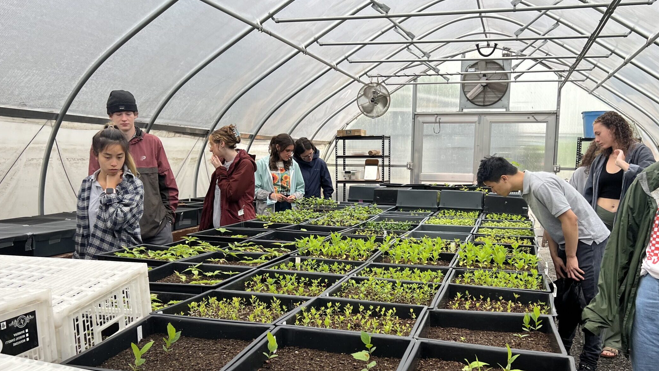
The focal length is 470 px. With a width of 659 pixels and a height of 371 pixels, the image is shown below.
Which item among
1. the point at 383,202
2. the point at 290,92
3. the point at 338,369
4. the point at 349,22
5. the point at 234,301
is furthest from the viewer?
the point at 290,92

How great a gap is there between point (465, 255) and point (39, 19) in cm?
378

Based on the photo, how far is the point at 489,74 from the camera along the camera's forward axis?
9.13m

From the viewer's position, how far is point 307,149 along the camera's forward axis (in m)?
5.36

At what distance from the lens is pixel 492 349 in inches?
58.7

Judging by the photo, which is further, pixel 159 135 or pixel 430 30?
pixel 430 30

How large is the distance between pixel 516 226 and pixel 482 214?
3.36 ft

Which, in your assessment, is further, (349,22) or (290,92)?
(290,92)

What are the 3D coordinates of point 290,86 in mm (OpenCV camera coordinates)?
(-672, -1715, 8217)

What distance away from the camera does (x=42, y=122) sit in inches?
182

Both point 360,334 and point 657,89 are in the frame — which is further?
point 657,89

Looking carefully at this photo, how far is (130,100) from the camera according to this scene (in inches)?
117

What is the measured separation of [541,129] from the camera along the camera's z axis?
10777mm

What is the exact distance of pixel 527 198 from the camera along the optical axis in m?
2.74

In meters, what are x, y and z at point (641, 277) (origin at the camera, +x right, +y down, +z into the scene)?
(1.13, 0.33, 1.66)

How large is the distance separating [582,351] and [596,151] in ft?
4.96

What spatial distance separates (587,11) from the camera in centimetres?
655

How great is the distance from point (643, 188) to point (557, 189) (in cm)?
90

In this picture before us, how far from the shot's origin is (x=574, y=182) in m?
3.83

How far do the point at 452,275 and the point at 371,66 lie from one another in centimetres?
779

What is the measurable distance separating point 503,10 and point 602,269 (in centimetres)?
356

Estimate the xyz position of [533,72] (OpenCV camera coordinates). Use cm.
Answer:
(356, -197, 801)

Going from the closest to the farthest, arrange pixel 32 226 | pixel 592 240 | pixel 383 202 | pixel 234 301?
pixel 234 301
pixel 592 240
pixel 32 226
pixel 383 202
